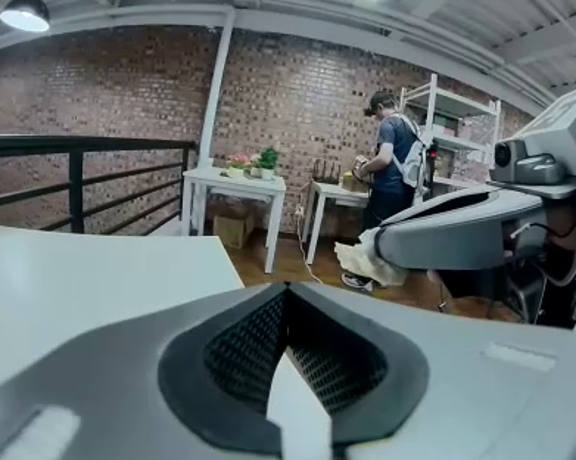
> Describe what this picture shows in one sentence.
A wrist camera looks past a black gripper and a white surface into a brick-walled room, where a person stands by white tables and shelves and another robot gripper holds a crumpled pale cloth or tissue.
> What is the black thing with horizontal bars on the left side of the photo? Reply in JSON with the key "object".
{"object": "railing"}
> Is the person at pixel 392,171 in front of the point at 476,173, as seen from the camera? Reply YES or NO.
YES
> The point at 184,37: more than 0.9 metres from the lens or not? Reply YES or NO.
YES
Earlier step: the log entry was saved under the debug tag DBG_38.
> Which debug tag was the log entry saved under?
The log entry was saved under the debug tag DBG_38.
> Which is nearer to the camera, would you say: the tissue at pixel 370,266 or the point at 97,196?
the tissue at pixel 370,266
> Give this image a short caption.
Robot grippers in a brick-walled workspace
